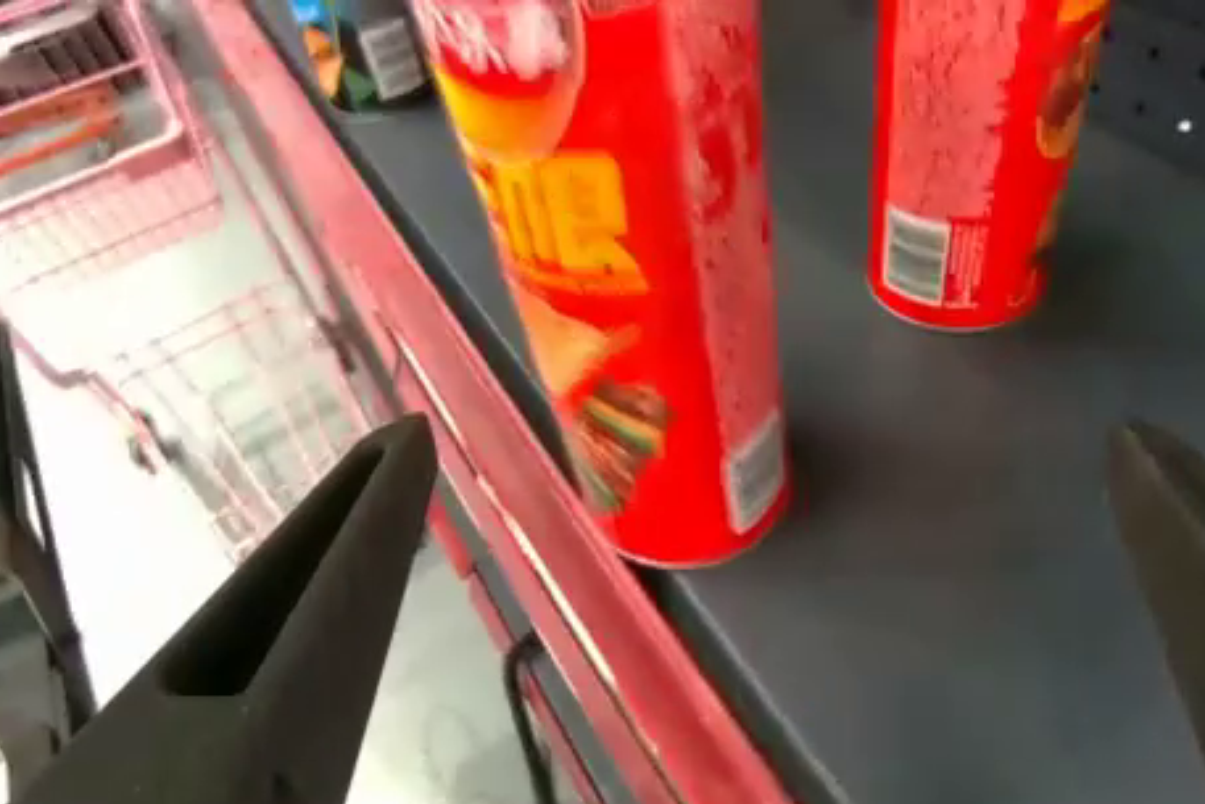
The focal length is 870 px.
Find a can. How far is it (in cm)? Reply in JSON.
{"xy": [990, 61], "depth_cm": 24.5}
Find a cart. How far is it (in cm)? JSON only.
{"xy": [51, 222], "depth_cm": 92.5}
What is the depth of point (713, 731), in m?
0.230
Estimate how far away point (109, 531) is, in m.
1.521
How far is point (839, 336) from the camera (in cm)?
32.0
